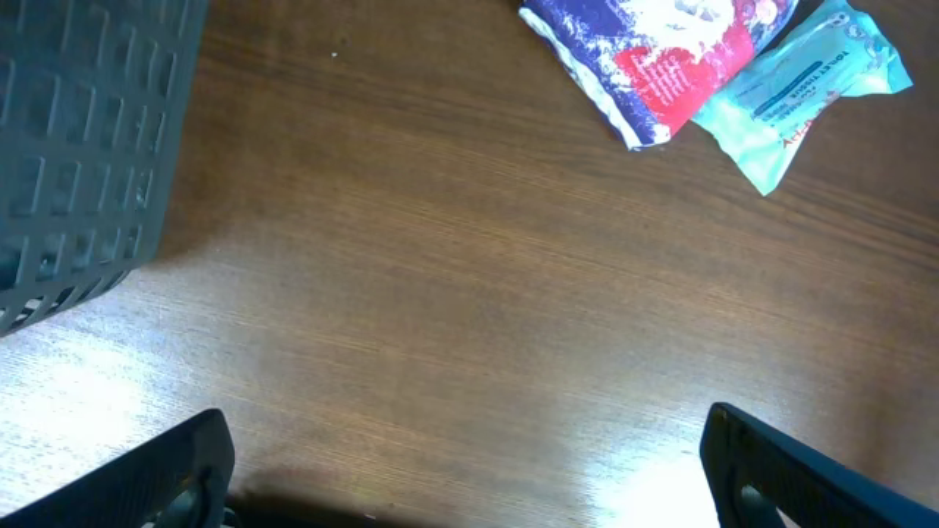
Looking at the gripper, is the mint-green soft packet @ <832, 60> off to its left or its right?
right

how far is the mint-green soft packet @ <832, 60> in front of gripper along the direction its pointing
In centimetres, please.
26.1

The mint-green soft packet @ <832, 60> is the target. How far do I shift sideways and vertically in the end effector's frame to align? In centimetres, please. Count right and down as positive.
[23.3, -5.7]

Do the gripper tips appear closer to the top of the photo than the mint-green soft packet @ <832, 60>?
no

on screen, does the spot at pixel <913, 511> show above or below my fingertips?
below

